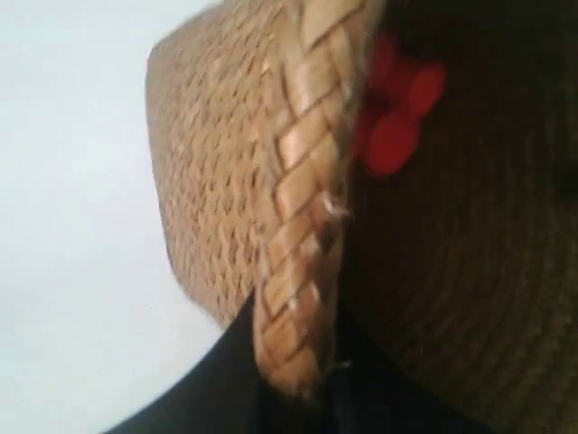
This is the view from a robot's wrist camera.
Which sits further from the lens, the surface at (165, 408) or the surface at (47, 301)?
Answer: the surface at (47, 301)
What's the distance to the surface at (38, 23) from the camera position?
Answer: 58.4 cm
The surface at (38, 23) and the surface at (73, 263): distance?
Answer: 36.1 cm
